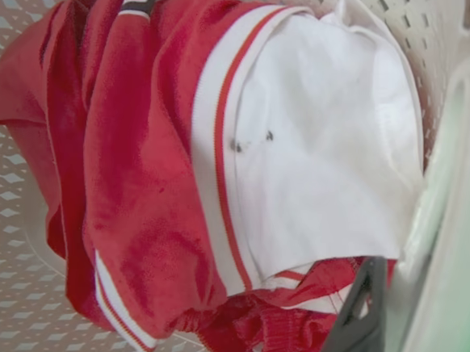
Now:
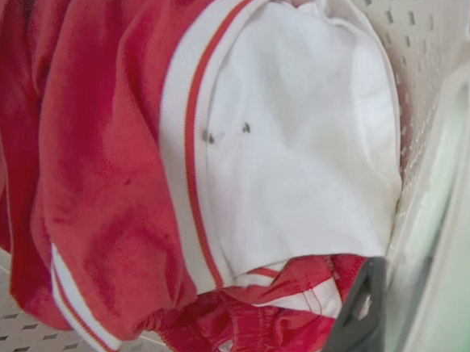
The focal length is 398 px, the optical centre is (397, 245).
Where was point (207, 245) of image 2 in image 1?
moved
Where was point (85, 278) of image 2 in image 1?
moved
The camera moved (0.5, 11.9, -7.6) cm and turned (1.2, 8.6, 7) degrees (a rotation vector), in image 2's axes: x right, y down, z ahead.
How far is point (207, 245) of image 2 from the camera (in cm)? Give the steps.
In image 1: it moved, so can't triangulate
Depth by eye ≈ 17.5 cm
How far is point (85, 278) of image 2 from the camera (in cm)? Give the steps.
In image 1: it moved, so can't triangulate
Depth by eye ≈ 14.8 cm
